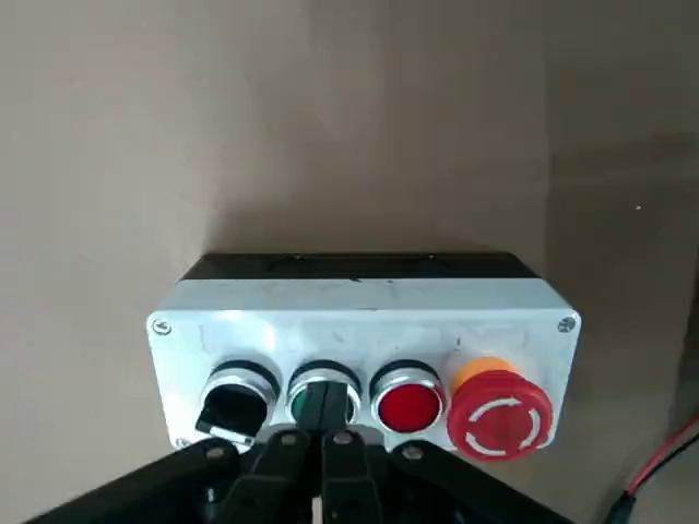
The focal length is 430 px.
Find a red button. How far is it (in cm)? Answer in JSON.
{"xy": [500, 415], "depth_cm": 15.3}
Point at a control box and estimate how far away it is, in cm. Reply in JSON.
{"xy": [450, 348], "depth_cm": 16.6}
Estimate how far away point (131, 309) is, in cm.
23.1
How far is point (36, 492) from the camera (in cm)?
28.1
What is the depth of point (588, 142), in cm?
20.3
